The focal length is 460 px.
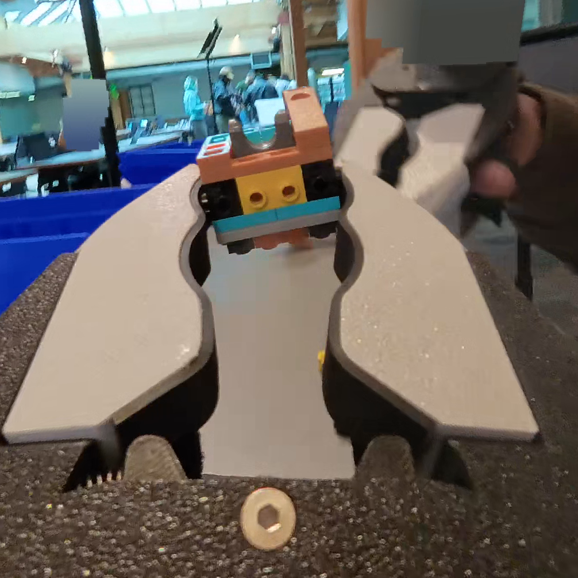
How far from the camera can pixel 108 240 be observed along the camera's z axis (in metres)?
0.095

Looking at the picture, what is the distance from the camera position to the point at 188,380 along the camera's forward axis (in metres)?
0.073

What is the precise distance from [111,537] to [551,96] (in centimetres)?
35.3

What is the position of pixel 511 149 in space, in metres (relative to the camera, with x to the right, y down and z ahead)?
(0.137, -0.090, 0.279)

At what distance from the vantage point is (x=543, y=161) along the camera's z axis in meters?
0.310

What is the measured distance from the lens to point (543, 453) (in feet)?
0.216

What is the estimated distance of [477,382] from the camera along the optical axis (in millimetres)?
73

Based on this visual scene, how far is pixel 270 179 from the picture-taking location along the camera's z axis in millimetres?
109

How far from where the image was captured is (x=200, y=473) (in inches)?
9.88

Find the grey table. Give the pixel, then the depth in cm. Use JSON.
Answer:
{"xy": [274, 356], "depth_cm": 34.9}

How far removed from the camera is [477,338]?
0.258 feet

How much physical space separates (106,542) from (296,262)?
478 mm

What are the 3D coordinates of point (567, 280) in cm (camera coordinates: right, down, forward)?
(121.4, -7.4, 210.4)
